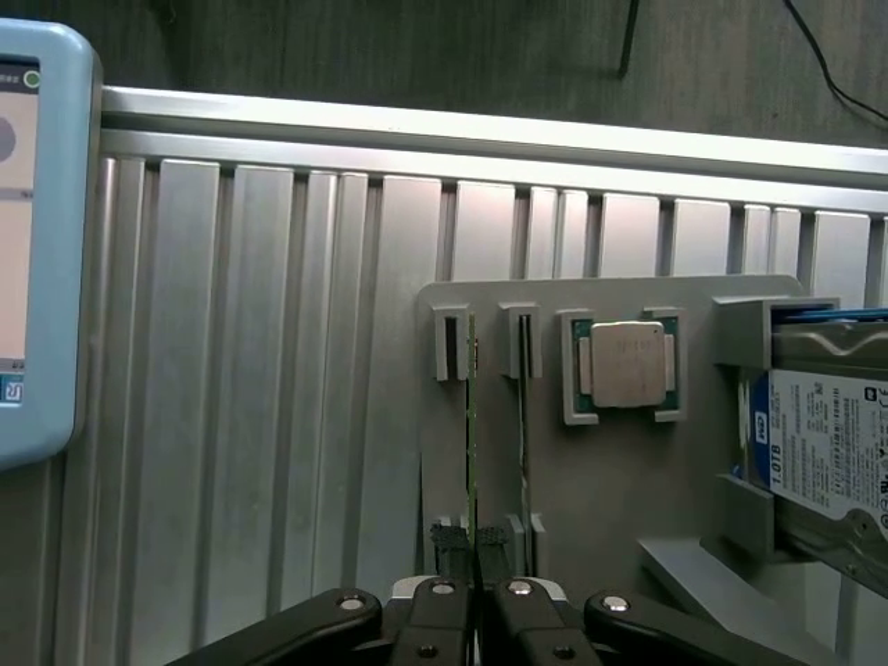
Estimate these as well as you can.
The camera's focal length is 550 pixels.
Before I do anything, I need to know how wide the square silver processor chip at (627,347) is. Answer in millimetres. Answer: About 38 millimetres across.
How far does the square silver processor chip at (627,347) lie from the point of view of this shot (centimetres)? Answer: About 27.9 centimetres.
